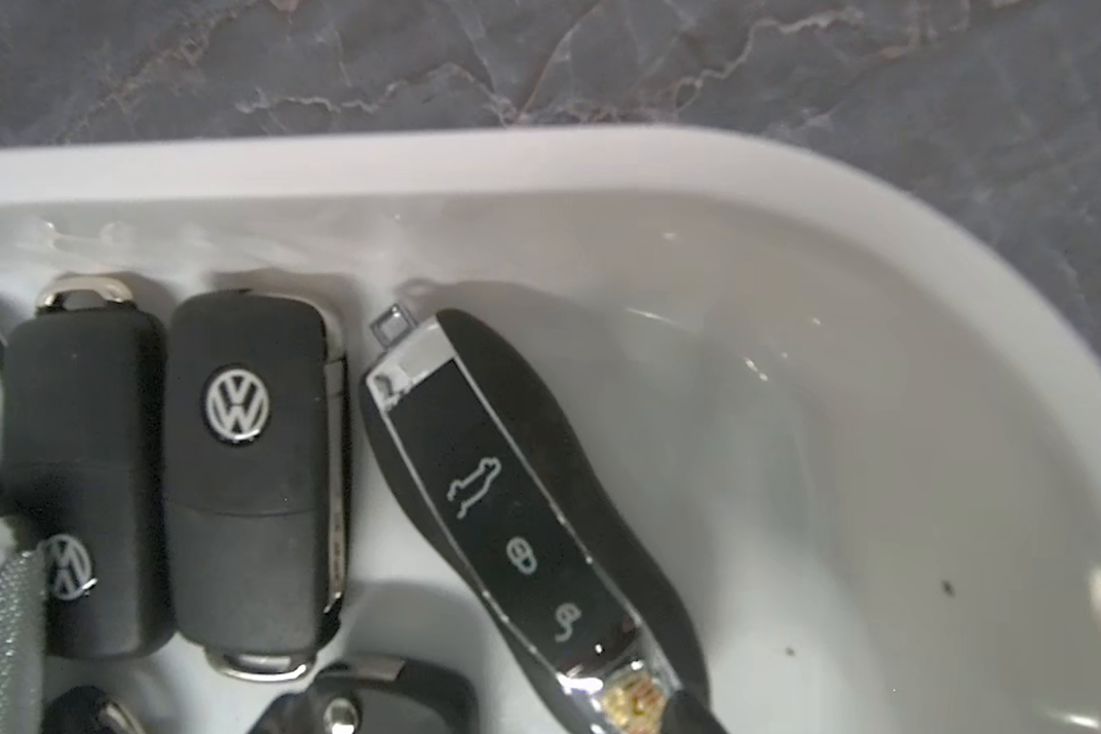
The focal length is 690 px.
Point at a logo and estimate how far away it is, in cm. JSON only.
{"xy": [235, 393], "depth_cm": 12.4}
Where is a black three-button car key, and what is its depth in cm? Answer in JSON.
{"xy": [85, 359], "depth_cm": 13.1}
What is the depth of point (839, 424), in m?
0.117
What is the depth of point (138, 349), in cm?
13.2
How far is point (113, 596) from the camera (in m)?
0.130
